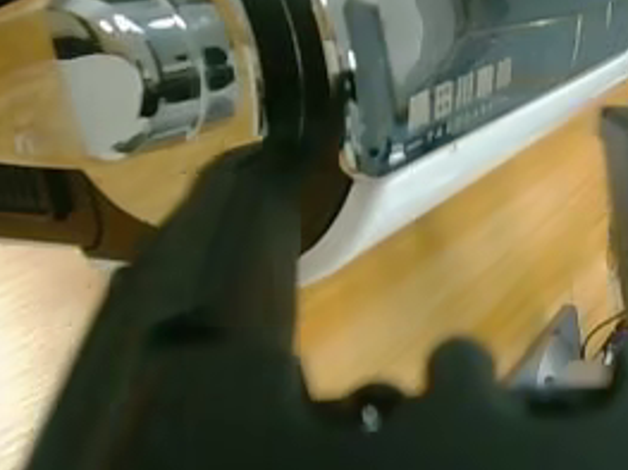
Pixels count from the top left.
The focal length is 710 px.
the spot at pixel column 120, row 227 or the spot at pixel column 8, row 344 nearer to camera The spot at pixel column 120, row 227.
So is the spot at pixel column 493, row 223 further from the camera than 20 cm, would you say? Yes.
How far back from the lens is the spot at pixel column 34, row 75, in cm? Roughly 12.7 cm.
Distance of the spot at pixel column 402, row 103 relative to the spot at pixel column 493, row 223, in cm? Roughly 49.6 cm.
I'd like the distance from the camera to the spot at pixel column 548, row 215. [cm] Roughly 69.9 cm.
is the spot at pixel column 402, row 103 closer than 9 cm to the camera No.
